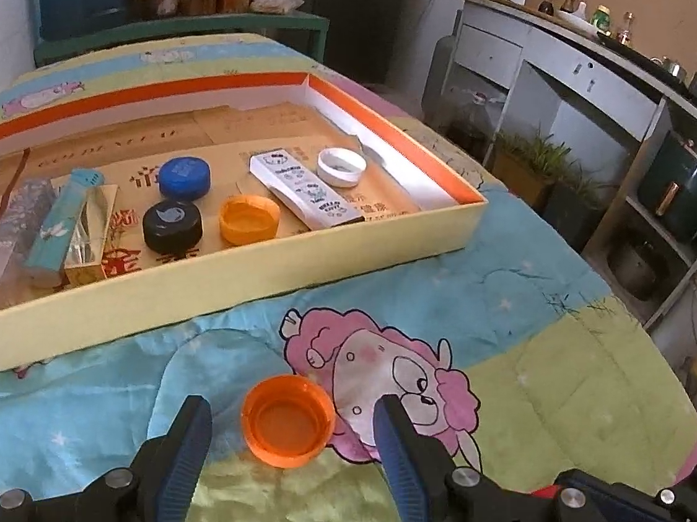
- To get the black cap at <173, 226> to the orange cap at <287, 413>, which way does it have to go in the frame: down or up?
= down
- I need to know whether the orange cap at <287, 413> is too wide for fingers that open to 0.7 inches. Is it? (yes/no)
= yes
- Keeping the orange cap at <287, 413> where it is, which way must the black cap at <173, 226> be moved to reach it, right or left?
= right
